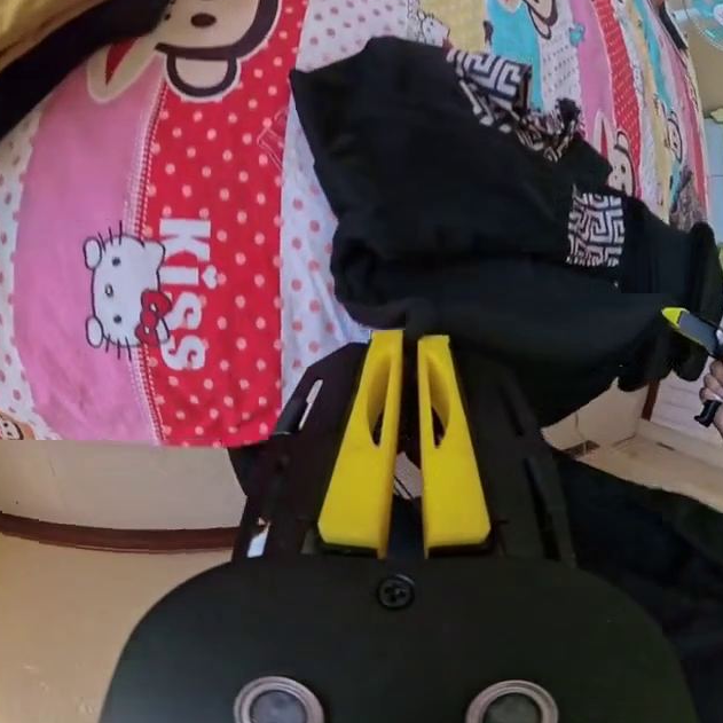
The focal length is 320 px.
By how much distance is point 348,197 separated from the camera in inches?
10.39

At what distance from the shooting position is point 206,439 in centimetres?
32.3

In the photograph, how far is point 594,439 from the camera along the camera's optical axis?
176.6cm

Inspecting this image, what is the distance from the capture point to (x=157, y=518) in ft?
3.673

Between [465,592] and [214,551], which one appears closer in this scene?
[465,592]

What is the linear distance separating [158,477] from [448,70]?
56.62 inches

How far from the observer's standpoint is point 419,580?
5.0cm

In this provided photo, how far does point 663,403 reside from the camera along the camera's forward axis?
1807mm

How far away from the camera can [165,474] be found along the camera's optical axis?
3.623 ft

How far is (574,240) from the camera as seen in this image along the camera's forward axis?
0.379 meters

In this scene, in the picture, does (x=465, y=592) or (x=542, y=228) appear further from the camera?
(x=542, y=228)

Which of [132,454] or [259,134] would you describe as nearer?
[259,134]

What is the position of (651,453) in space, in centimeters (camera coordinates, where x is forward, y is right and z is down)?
(176.6, 215.7, 75.0)

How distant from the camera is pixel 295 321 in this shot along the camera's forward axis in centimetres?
29.7

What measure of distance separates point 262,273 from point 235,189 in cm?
8.0

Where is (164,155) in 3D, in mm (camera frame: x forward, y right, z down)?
(222, -180, -173)

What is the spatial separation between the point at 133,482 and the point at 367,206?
1.352m

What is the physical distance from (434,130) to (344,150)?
4.05 inches

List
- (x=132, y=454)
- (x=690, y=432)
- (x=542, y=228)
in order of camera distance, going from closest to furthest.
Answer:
(x=542, y=228)
(x=132, y=454)
(x=690, y=432)

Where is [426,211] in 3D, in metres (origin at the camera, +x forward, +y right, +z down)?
(0.289, 0.061, -0.146)

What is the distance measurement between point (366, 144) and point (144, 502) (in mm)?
1430

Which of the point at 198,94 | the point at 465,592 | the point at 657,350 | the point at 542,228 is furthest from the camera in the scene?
the point at 657,350

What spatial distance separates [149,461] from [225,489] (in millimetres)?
316
